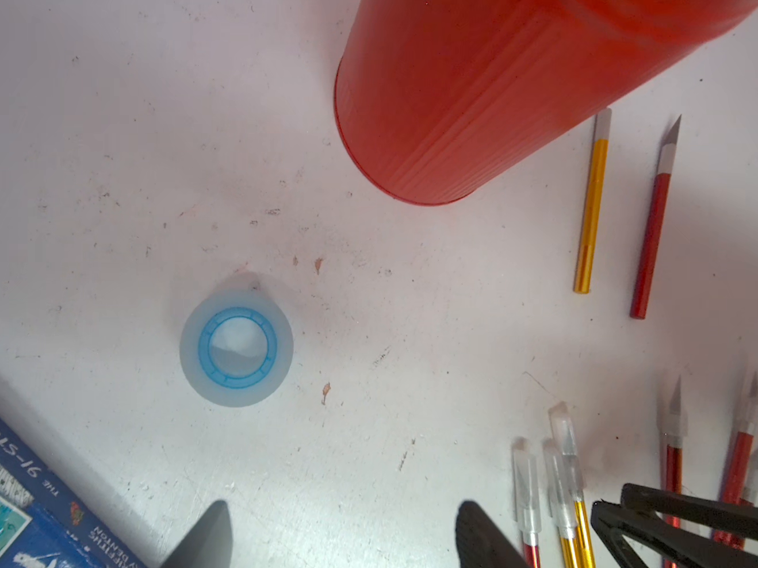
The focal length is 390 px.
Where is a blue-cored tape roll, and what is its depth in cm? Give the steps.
Position in the image: (234, 342)
Opposite edges: (180, 350), (292, 345)
Span in the image = sqrt((292 - 180)^2 + (350 - 345)^2) = 112 px
Physical span: about 5.0 cm
Distance = focal length * physical span / span in the image = 390 * 5.0 / 112 = 17.4 cm
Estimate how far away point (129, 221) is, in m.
0.18
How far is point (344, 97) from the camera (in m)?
0.19
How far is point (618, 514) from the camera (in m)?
0.20
